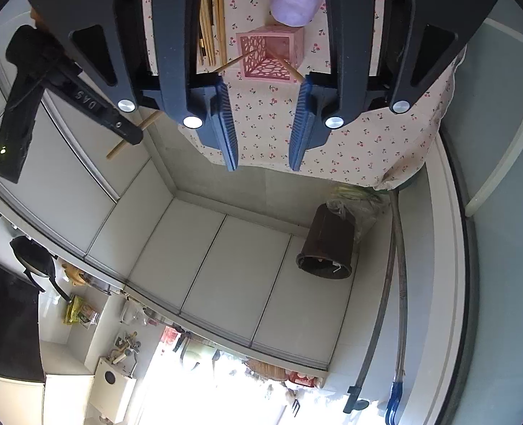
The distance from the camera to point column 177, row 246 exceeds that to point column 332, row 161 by 73.2 centimetres.
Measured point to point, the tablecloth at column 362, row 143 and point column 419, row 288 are 37.6 centimetres apart.
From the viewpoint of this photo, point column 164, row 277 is 111.1 centimetres away.
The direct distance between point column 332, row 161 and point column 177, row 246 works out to 102.3 centimetres.
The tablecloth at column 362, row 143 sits 40.6 centimetres from the camera.
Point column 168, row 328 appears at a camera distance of 143.7 centimetres.
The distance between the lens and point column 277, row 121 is 43.7 centimetres.
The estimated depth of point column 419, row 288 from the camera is 42.1 centimetres.
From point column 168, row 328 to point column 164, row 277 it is 65.6 centimetres.
